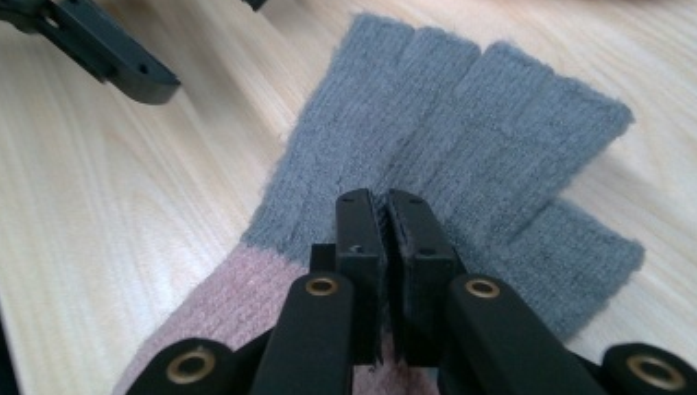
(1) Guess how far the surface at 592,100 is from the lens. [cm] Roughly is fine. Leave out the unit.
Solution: 11
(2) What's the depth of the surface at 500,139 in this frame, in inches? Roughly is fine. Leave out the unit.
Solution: 5
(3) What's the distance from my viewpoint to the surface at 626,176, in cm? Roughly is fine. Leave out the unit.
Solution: 15
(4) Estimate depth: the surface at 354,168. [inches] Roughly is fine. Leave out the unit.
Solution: 5
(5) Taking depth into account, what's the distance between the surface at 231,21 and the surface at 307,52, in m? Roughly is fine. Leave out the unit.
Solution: 0.05
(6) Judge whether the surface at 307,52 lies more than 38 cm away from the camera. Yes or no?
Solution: No
